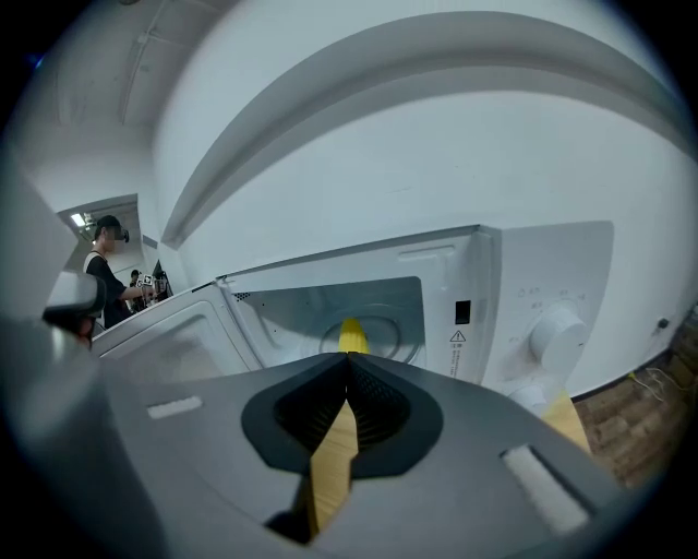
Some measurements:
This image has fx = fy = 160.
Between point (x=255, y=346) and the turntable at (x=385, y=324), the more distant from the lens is the turntable at (x=385, y=324).
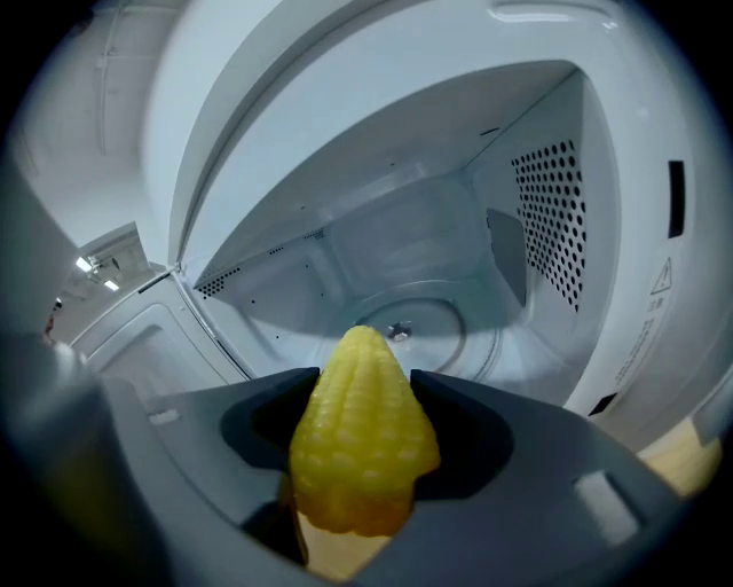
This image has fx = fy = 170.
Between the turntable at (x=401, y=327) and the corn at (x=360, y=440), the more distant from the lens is the turntable.
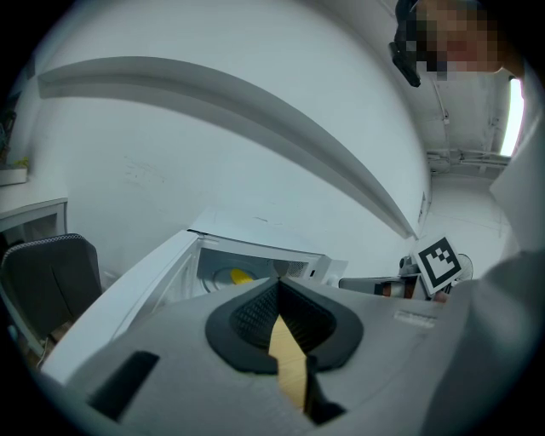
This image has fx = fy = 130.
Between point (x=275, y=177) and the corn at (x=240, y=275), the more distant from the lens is point (x=275, y=177).
